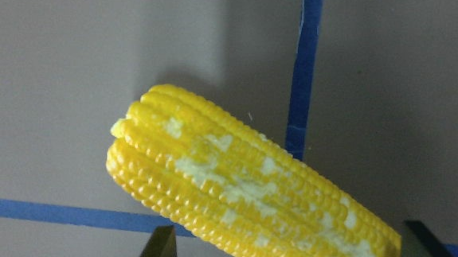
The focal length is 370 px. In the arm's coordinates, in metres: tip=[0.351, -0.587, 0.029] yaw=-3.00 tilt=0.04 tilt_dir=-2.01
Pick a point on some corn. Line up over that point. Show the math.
Corn: pixel (255, 202)
Where the gripper would land: (285, 231)
Error right in the picture ≈ -0.013 m
Error up in the picture ≈ 0.018 m
Picture right, in the arm's axes = (cos(yaw), sin(yaw)) = (cos(-3.00), sin(-3.00)) = (-0.990, -0.141)
Picture up, in the arm's axes = (-sin(yaw), cos(yaw)) = (0.141, -0.990)
Move = error right × picture right + error up × picture up = -0.013 × (-0.990, -0.141) + 0.018 × (0.141, -0.990) = (0.015, -0.016) m
New position = tip + move = (0.351, -0.587) + (0.015, -0.016) = (0.366, -0.603) m
Distance to move = √(0.015² + (-0.016)²) = 0.022 m
Already lined up (within 0.02 m)? 0.022 ≥ 0.02, so no
